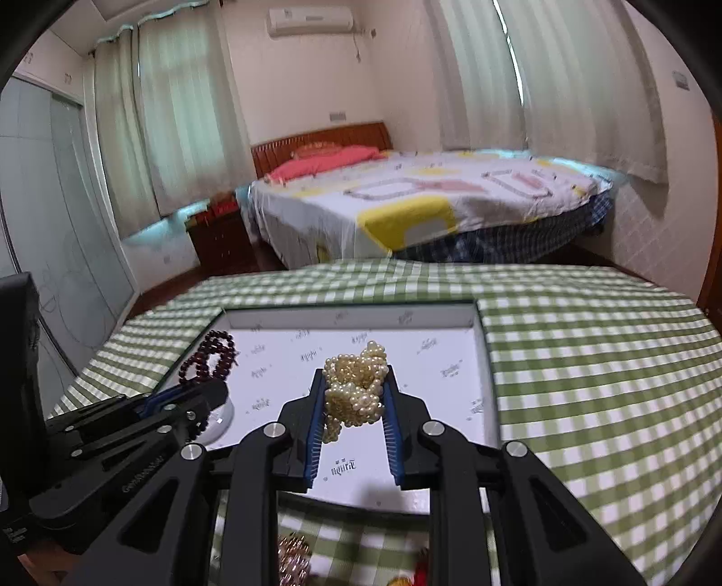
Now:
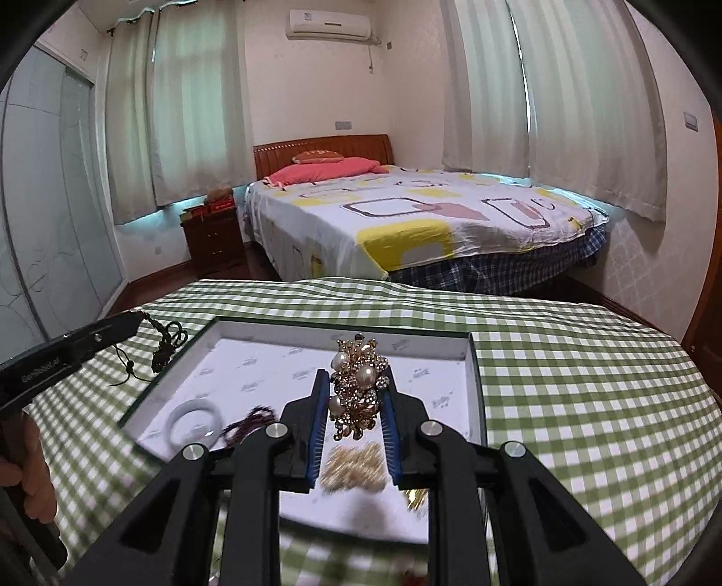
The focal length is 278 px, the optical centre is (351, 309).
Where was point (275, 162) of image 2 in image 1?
[274, 159]
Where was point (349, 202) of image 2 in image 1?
[349, 188]
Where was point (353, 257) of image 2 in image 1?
[356, 240]
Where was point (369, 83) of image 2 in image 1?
[358, 72]
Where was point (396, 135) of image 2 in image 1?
[392, 121]
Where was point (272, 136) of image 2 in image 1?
[268, 134]
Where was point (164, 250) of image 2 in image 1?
[173, 258]
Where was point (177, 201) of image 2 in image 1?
[180, 209]
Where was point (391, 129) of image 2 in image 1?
[385, 115]
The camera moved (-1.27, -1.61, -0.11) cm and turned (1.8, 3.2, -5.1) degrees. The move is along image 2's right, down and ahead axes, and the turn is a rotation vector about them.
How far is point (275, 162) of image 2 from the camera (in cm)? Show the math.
Match in image 1: (274, 159)
Lens distortion: too large to triangulate
Depth ≈ 211.4 cm
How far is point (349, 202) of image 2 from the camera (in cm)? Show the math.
Match in image 1: (349, 188)
Lens distortion: too large to triangulate
Depth ≈ 78.7 cm
